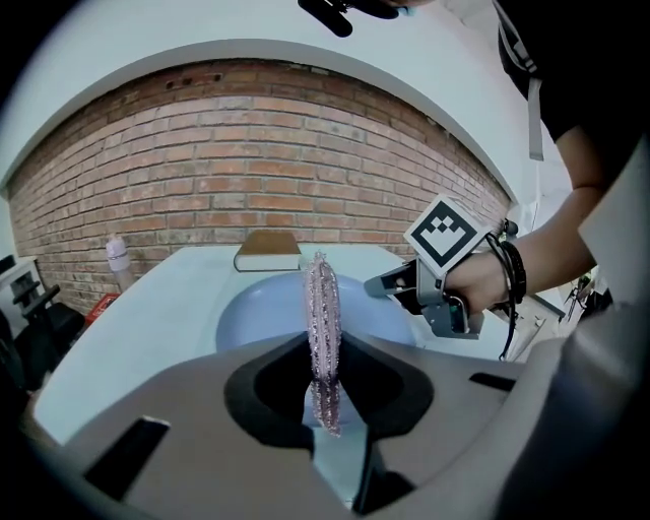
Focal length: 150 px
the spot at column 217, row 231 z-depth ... 48cm
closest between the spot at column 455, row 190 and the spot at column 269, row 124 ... the spot at column 269, row 124
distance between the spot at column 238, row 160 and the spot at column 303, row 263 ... 40cm
